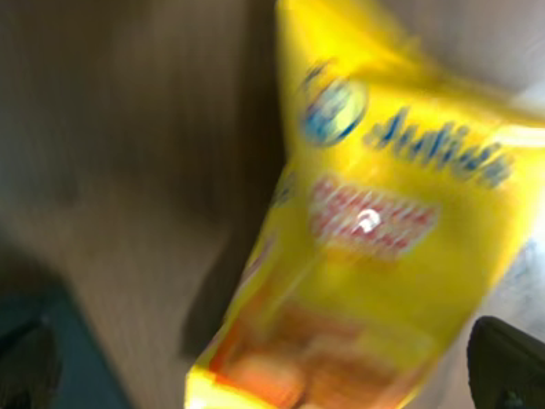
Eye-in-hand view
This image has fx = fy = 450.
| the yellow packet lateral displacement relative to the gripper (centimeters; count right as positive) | 3.0 |
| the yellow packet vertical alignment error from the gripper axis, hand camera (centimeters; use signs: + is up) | 4.3 |
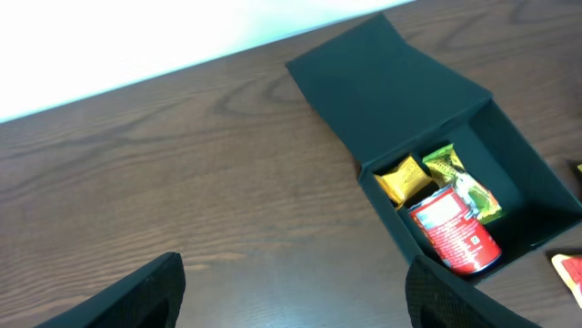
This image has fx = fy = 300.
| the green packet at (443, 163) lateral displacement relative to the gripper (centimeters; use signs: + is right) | 21.3 |
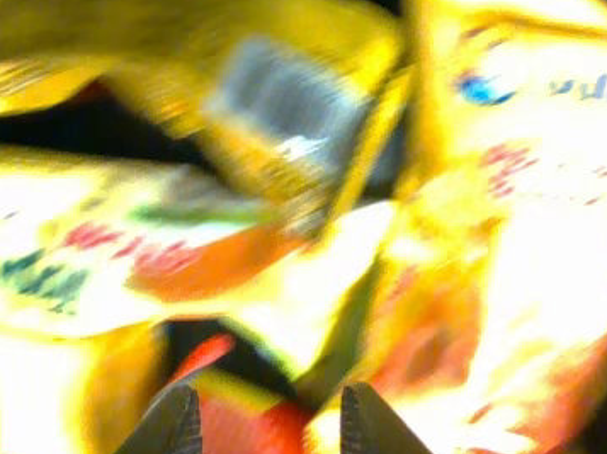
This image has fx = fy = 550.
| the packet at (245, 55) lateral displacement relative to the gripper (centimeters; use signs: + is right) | -0.4 |
